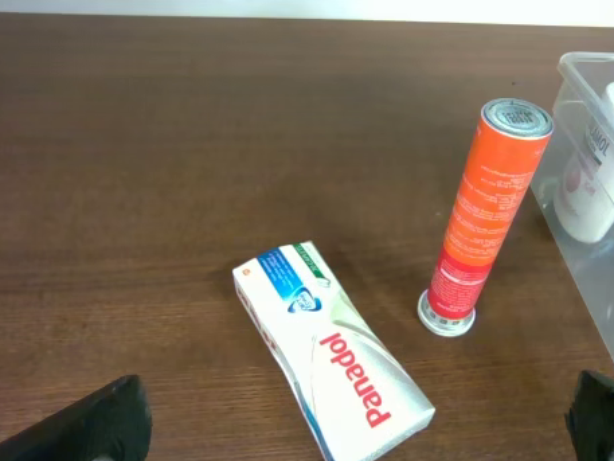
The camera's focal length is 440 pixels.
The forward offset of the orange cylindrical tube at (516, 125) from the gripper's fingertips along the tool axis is 92 millimetres.
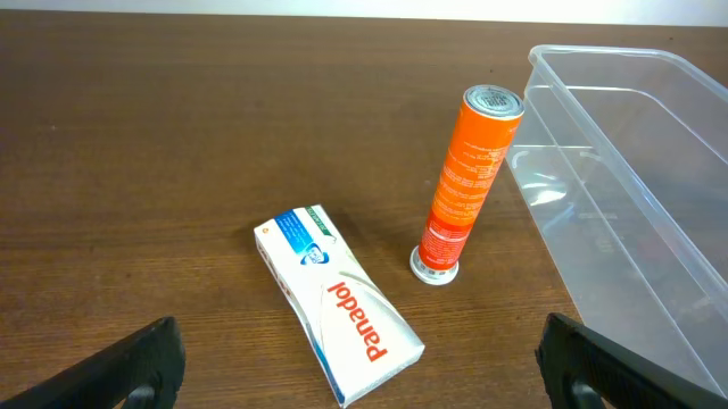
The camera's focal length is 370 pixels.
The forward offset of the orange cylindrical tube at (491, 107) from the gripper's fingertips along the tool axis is 93 millimetres.
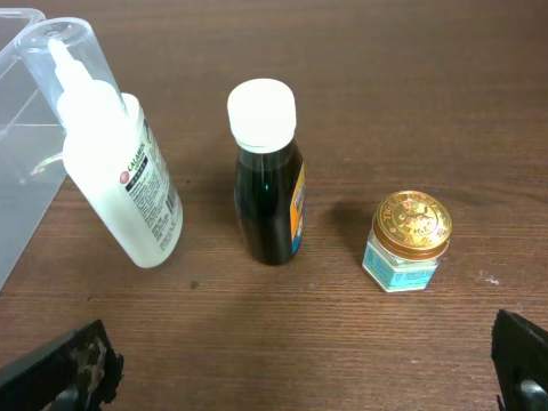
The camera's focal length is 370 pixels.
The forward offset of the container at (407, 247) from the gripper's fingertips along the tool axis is 89 millimetres.
